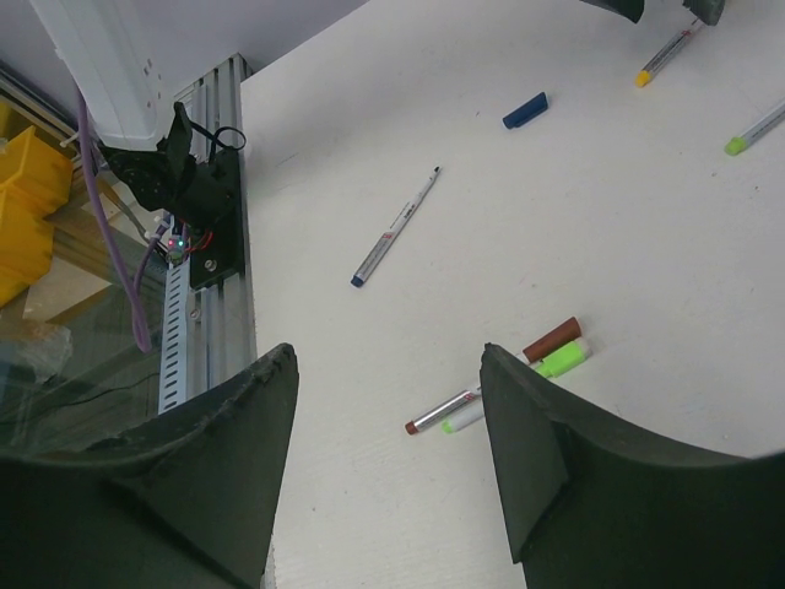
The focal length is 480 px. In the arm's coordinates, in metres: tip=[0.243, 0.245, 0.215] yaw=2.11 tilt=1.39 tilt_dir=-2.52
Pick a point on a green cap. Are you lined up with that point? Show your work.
Green cap: pixel (737, 146)
Spot straight below the gripper: (523, 456)
Error right in the image ≈ 0.174 m
Error up in the image ≈ 0.190 m
Image right, in the arm's axes = (cos(yaw), sin(yaw)) = (cos(2.11), sin(2.11)) = (-0.513, 0.858)
Image up, in the arm's axes = (-sin(yaw), cos(yaw)) = (-0.858, -0.513)
Move = error right × image right + error up × image up = 0.174 × (-0.513, 0.858) + 0.190 × (-0.858, -0.513) = (-0.252, 0.052) m
Goal = tip + move = (0.243, 0.245) + (-0.252, 0.052) = (-0.009, 0.297) m
Distance to move = √((-0.252)² + 0.052²) = 0.257 m
Lined up (within 0.02 m)? 0.257 ≥ 0.02, so no
